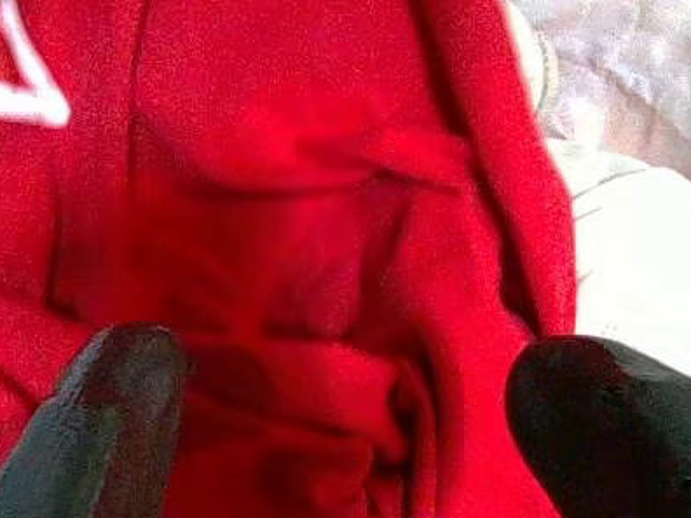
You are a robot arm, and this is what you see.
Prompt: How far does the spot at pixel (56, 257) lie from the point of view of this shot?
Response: 16.6 centimetres.

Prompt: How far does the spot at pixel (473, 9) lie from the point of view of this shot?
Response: 18.2 centimetres.

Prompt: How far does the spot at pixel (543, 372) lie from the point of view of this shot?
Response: 9.6 centimetres.

